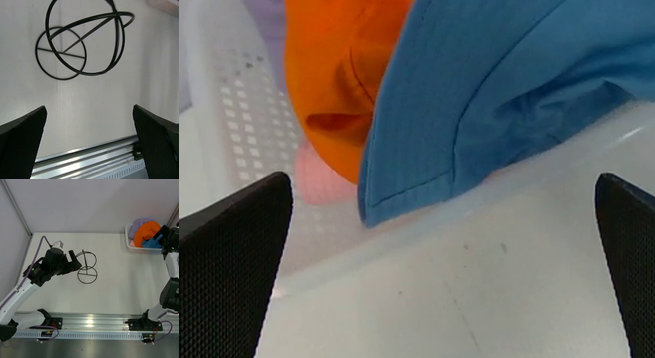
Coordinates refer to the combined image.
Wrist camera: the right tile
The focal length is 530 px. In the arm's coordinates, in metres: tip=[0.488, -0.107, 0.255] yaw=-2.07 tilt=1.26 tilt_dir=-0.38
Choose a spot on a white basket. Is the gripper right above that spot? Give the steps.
White basket: at (236, 112)
Going straight down, the gripper lands at: (572, 250)
Gap right in the image ≈ -0.227 m
Gap up in the image ≈ 0.103 m
Image right, in the arm's axes = (cos(yaw), sin(yaw)) = (cos(-2.07), sin(-2.07)) = (-0.479, -0.878)
Image up, in the arm's axes = (-sin(yaw), cos(yaw)) = (0.878, -0.479)
Move = gap right × image right + gap up × image up = -0.227 × (-0.479, -0.878) + 0.103 × (0.878, -0.479) = (0.199, 0.150) m
Goal = tip + move = (0.488, -0.107) + (0.199, 0.150) = (0.687, 0.043) m
Distance to move = √(0.199² + 0.150²) = 0.249 m
Lined up (within 0.02 m)? 0.249 ≥ 0.02, so no
